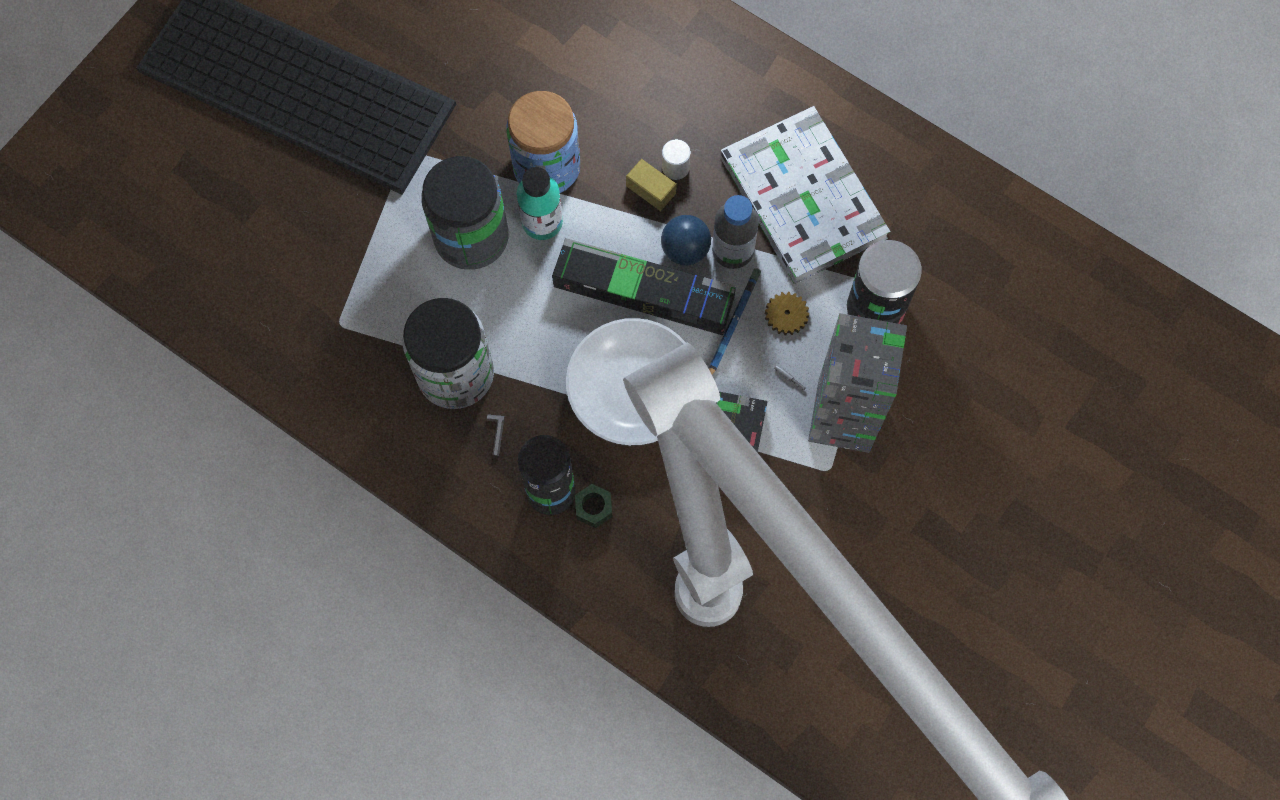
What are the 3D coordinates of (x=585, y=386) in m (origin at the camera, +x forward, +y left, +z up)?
(1.789, 0.060, 0.015)

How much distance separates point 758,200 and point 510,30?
14.67 inches

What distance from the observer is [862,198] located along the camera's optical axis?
184.6 cm

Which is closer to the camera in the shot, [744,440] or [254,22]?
[744,440]

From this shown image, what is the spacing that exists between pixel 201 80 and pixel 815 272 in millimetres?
752

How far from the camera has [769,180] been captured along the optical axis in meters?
1.853

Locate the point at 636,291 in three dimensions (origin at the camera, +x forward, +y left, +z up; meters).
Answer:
(1.797, 0.004, 0.120)

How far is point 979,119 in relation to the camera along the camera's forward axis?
8.857ft

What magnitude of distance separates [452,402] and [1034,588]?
2.153 ft

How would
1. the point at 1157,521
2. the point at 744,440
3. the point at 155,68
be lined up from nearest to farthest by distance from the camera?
the point at 744,440
the point at 1157,521
the point at 155,68

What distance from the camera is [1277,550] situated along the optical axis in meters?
1.740

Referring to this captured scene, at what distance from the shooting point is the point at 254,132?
1899mm

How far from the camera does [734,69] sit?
6.305ft

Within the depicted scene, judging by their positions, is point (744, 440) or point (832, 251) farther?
point (832, 251)

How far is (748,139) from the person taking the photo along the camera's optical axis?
1869mm

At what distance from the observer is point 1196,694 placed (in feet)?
5.556

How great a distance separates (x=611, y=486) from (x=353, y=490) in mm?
851
